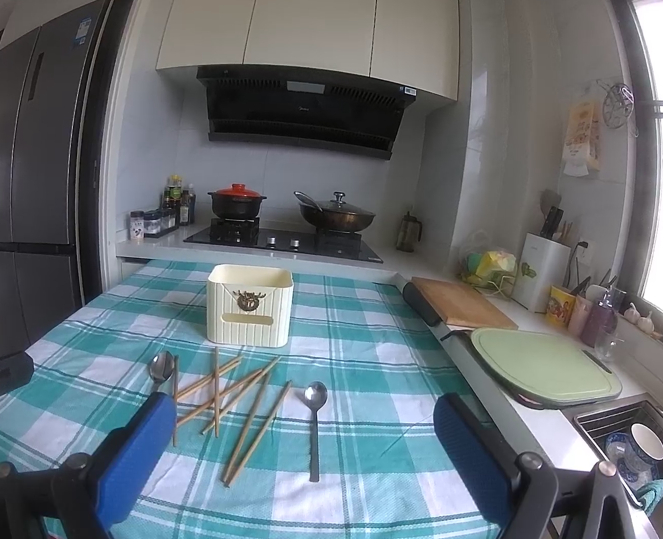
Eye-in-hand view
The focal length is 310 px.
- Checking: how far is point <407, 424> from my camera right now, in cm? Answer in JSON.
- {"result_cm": 42.6}
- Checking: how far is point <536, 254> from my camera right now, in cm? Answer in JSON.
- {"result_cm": 90.6}
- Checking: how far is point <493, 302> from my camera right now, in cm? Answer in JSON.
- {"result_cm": 91.8}
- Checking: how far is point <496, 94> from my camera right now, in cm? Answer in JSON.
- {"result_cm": 101.1}
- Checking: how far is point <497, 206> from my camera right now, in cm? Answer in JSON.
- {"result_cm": 114.0}
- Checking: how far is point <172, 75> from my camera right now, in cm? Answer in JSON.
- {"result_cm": 107.0}
